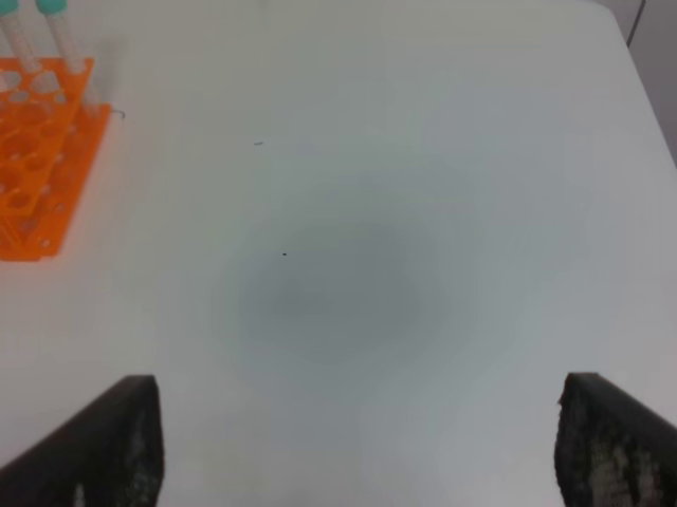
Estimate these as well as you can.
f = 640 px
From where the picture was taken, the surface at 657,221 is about 0.498 meters away.
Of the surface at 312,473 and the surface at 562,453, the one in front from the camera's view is the surface at 562,453.
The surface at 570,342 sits 0.427 meters from the camera.
